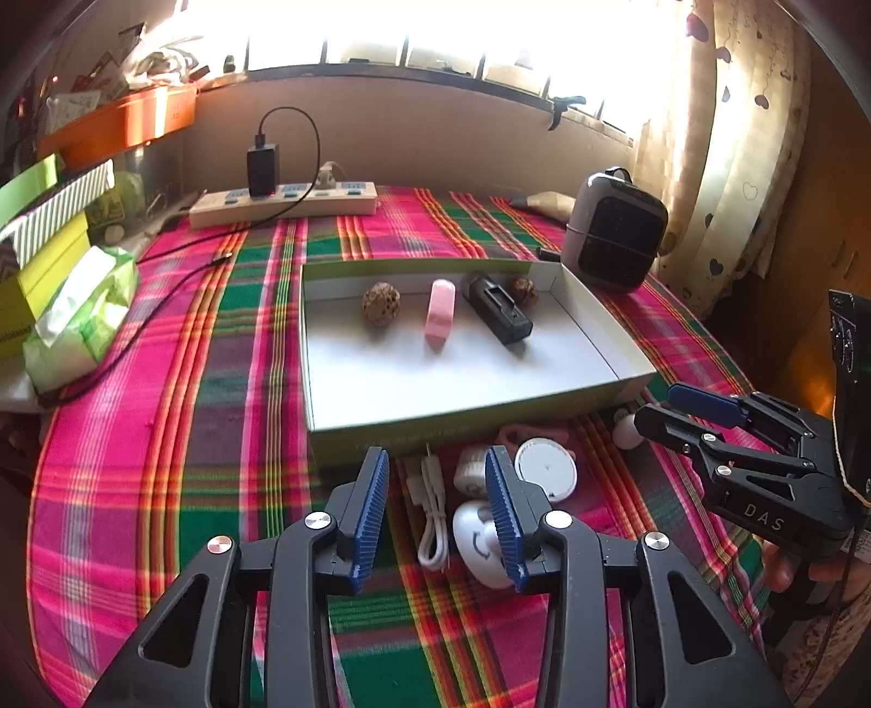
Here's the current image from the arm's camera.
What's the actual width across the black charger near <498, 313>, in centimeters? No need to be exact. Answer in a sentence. To grasp the black charger near <498, 313>, the gripper must open about 3 centimeters.
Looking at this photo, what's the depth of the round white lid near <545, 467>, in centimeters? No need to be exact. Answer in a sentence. The distance between the lens and the round white lid near <545, 467> is 15 centimeters.
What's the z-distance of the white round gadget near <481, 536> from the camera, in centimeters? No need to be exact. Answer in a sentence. The distance between the lens and the white round gadget near <481, 536> is 13 centimeters.
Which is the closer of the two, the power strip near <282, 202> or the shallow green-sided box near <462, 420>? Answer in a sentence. From the camera's viewpoint, the closer of the power strip near <282, 202> and the shallow green-sided box near <462, 420> is the shallow green-sided box.
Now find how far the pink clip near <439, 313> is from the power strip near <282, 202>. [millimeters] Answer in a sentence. The direct distance between the power strip near <282, 202> and the pink clip near <439, 313> works out to 278 millimeters.
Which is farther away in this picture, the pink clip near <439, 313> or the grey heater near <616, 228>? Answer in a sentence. In this photo, of the pink clip near <439, 313> and the grey heater near <616, 228>, the more distant one is the grey heater.
